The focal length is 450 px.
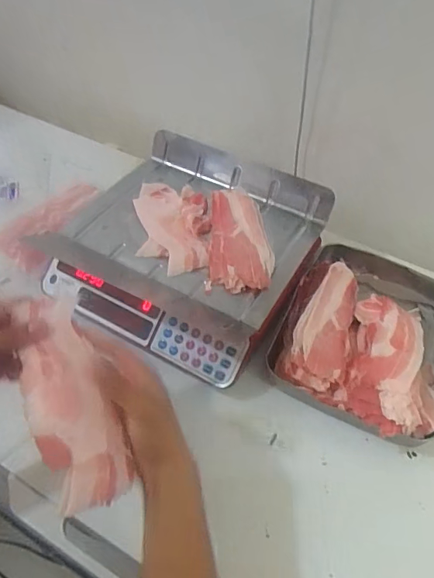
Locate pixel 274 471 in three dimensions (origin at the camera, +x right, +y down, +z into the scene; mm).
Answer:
(75, 236, 586)

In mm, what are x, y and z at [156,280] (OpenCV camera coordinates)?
(-85, -12, 641)

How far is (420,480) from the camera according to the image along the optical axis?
0.58m

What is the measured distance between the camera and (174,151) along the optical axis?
0.83 metres

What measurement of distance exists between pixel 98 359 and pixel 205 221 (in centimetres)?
33.4

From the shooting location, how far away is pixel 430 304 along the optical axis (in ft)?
2.48

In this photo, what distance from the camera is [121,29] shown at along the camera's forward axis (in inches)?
34.90

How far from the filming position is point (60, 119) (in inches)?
43.20

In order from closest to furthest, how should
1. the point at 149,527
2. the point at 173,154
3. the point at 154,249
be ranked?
the point at 149,527, the point at 154,249, the point at 173,154

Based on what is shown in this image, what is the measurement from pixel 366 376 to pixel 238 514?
0.811 feet

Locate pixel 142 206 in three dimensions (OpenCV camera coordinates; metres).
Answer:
(-0.120, -0.134, 0.735)

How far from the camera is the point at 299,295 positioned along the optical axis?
0.71 meters

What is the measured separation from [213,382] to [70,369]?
240 mm

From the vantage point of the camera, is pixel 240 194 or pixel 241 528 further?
pixel 240 194

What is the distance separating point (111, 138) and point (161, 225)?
506 mm

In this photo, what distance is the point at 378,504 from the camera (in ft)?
1.85

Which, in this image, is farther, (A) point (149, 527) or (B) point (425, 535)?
(B) point (425, 535)

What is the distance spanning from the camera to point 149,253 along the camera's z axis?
0.68 metres

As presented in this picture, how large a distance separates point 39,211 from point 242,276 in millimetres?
439

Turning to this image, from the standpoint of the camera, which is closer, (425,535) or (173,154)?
(425,535)

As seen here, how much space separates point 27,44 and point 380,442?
1.04 m

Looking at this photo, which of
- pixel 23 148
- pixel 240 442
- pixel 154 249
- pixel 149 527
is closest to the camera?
pixel 149 527

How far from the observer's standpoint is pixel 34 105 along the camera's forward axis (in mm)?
1087
